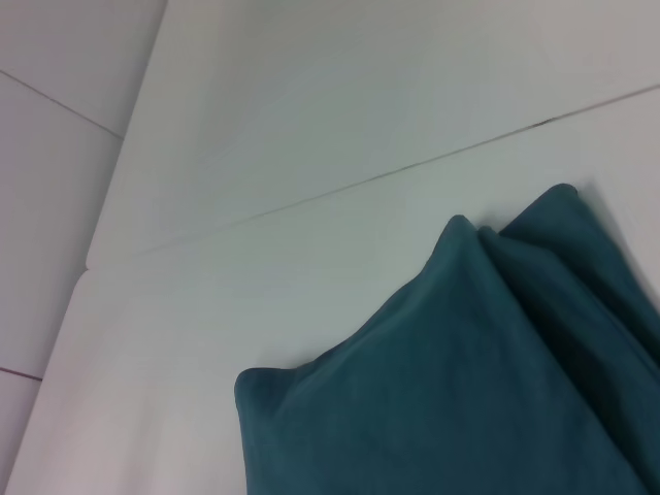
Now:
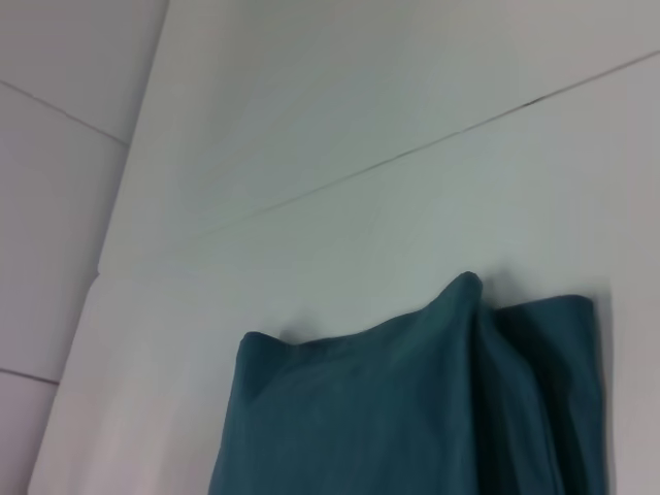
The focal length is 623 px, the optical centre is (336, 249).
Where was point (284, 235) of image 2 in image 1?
[283, 241]
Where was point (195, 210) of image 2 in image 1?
[190, 210]
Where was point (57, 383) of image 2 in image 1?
[40, 379]
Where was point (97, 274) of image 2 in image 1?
[84, 270]
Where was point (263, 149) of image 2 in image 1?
[263, 151]
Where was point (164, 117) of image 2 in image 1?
[160, 112]
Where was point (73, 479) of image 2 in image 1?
[55, 478]
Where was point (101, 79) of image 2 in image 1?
[96, 71]
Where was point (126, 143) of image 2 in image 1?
[119, 137]
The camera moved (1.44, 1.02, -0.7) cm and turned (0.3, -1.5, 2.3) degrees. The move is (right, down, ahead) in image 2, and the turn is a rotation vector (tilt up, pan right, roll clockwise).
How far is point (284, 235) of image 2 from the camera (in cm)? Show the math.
Match in image 1: (283, 241)
Lens distortion: small
Without the rotation = (283, 241) rotated by (-0.3, 1.5, -2.3) degrees = (299, 246)
Shift in x = 299 - 284 = 15 px
Pixels from centre = 299 - 336 = -37 px
Depth = (focal length * move right - pixels from centre * move ahead) / shift = (623 * 1.44 - (-37) * (-0.7)) / 15 = (897.12 - 25.9) / 15 = 871.22 / 15 = 58.1 cm
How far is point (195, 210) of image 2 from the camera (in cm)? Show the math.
Match in image 1: (190, 210)
Lens distortion: small
Without the rotation = (190, 210) rotated by (-0.3, 1.5, -2.3) degrees = (206, 219)
Shift in x = 206 - 195 = 11 px
Pixels from centre = 206 - 336 = -130 px
Depth = (focal length * move right - pixels from centre * move ahead) / shift = (623 * 1.44 - (-130) * (-0.7)) / 11 = (897.12 - 91) / 11 = 806.12 / 11 = 73.3 cm
